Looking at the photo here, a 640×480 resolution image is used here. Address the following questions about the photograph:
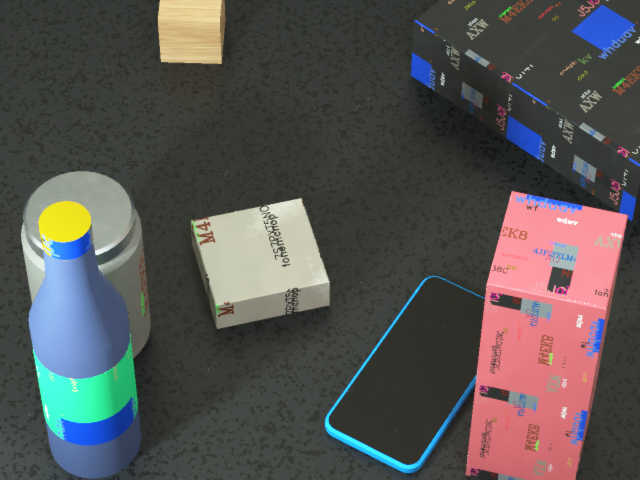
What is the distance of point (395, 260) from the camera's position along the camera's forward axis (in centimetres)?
152.0

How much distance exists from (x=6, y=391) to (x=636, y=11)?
1.742 feet

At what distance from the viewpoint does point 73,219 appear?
124.7 centimetres

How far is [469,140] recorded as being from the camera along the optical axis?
62.50 inches

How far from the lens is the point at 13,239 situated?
1.529 m

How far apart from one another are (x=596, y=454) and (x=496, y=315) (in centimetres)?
19.8

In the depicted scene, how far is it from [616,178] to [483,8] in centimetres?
16.6

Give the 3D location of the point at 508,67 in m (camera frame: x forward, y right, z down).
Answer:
(1.550, 0.134, -0.123)

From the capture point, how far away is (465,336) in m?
1.471

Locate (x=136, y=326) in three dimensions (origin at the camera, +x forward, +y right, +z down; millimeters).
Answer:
(1440, -121, 57)

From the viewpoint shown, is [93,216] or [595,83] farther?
[595,83]

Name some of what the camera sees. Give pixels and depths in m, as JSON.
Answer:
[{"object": "phone", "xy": [413, 377], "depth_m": 1.450}, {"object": "bottle", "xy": [83, 351], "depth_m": 1.300}]

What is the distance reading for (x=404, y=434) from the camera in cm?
142.3

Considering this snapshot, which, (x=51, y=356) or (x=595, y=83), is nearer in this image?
(x=51, y=356)

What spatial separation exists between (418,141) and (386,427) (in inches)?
10.00

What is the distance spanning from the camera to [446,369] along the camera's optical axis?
1454mm

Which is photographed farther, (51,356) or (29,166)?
(29,166)

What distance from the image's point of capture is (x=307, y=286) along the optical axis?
1.472 meters
